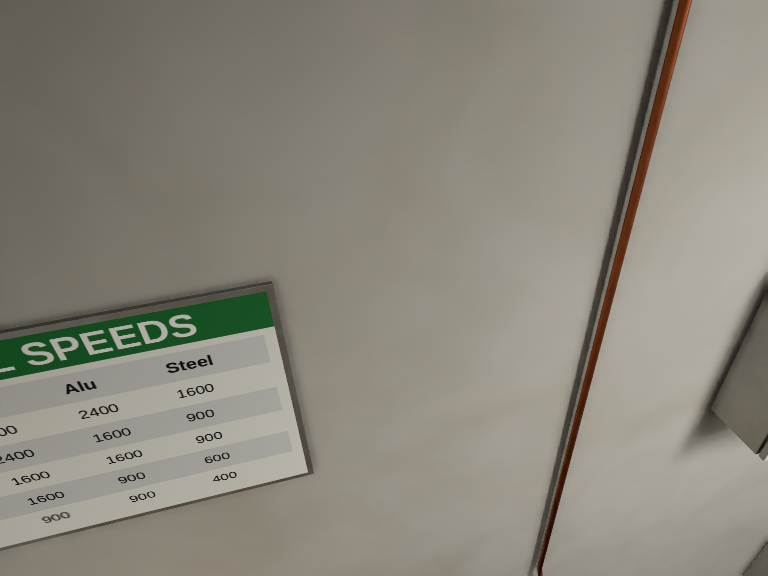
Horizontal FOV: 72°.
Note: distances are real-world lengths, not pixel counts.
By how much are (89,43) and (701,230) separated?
908 millimetres

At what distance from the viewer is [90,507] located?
0.882 meters

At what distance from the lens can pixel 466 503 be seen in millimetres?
1192

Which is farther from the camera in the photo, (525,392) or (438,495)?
(438,495)

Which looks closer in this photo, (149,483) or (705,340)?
(149,483)

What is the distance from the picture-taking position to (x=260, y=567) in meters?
1.133

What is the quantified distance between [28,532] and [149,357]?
1.426 ft

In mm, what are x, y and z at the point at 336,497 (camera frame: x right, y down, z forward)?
(-96, 421, 1055)

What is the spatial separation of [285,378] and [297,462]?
0.213 metres

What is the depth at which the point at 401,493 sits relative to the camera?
110.4 centimetres

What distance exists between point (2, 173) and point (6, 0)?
0.175m

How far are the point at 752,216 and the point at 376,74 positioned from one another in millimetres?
704

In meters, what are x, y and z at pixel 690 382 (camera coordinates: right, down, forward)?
(0.662, 0.204, 1.133)

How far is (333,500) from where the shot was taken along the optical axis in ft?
3.472

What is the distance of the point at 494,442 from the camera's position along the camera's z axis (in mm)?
1081

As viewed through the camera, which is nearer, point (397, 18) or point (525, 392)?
point (397, 18)

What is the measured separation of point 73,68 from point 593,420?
3.582 ft

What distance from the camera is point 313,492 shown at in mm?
1026

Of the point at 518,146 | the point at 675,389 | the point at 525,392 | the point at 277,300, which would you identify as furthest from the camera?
the point at 675,389

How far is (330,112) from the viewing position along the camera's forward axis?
2.013ft

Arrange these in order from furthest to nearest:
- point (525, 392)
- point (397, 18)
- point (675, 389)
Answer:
point (675, 389)
point (525, 392)
point (397, 18)

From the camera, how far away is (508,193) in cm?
73.9

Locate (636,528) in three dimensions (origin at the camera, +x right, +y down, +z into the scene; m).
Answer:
(0.722, 0.688, 1.500)
